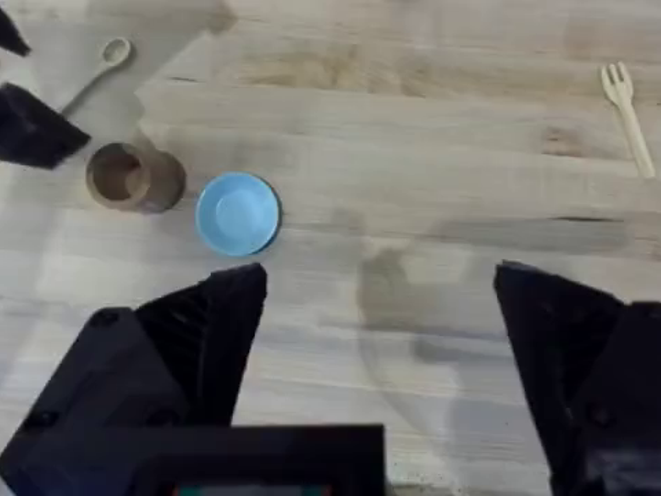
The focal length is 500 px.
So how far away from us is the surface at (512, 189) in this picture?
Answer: 0.463 m
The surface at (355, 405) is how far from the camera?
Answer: 0.482 m
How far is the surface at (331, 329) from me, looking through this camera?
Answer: 0.484 m
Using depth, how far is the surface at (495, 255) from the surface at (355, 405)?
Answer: 0.195 m
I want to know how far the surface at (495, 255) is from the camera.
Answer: 0.465 m
